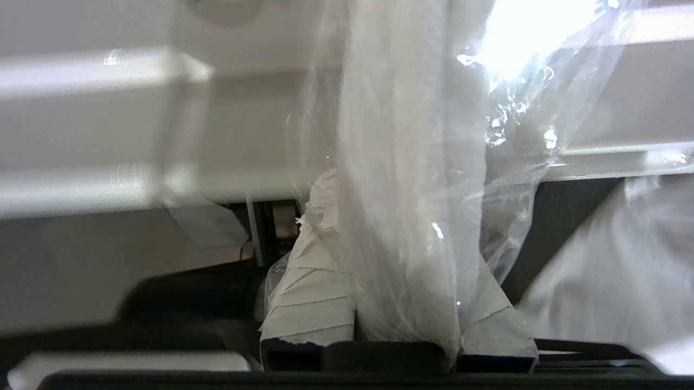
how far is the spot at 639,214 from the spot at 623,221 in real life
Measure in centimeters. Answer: roughly 3.0 centimeters
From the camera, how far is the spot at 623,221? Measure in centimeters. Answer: Maybe 55.3 centimeters.
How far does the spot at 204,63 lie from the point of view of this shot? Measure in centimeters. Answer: 44.1 centimeters from the camera.
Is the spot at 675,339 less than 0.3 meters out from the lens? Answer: No.
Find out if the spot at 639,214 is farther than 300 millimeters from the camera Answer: Yes.
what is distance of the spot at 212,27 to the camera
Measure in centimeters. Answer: Its depth is about 41.3 centimeters.
